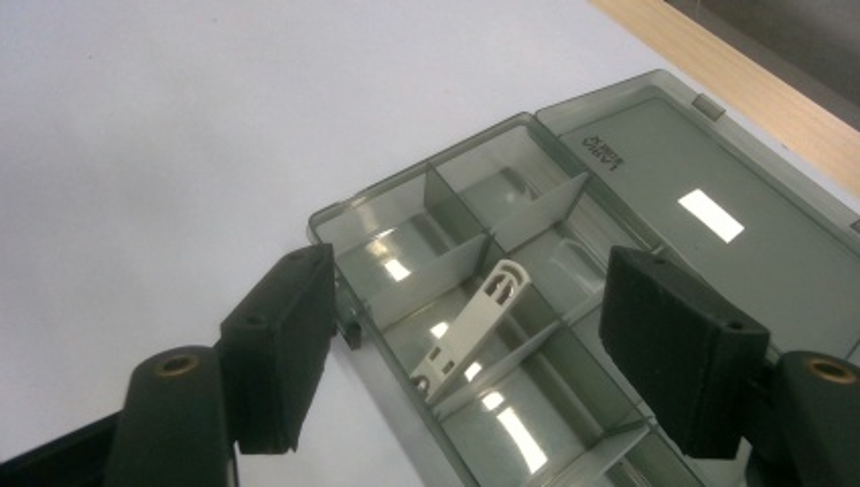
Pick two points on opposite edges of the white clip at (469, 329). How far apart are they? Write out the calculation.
Actual size ~ 1.4 cm
Edge pixels: (456, 319), (483, 340)
Apparent size = sqrt((483 - 456)**2 + (340 - 319)**2) = 34 px
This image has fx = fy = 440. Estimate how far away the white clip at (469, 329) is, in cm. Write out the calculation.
Distance = focal length * actual size / apparent size = 440 * 1.4 / 34 = 18.1 cm
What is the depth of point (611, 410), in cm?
17.6
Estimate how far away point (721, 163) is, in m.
0.27
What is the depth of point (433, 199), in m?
0.23
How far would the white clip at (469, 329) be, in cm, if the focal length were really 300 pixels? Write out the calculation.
Distance = focal length * actual size / apparent size = 300 * 1.4 / 34 = 12.4 cm
